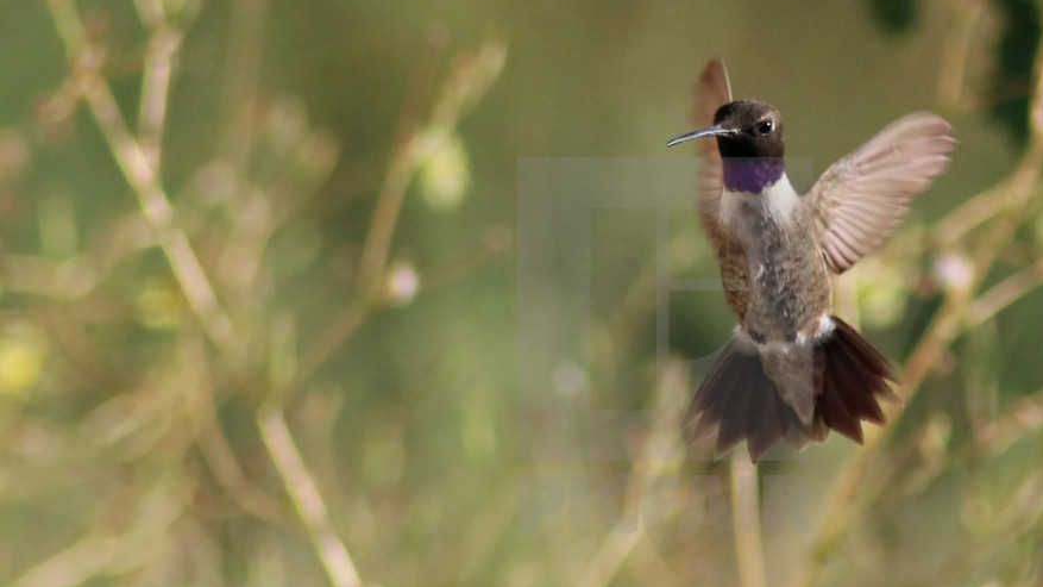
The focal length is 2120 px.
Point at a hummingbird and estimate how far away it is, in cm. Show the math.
Position in the image: (798, 272)
Edges: (770, 448), (778, 116)
Size in pixels = √((778 - 770)² + (448 - 116)²) = 332 px
Real size ≈ 7.3 cm
Depth = focal length · real size / size in pixels = 2120 · 7.3 / 332 = 46.6 cm
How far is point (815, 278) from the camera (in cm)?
47.7
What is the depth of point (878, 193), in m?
0.481
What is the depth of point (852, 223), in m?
0.489
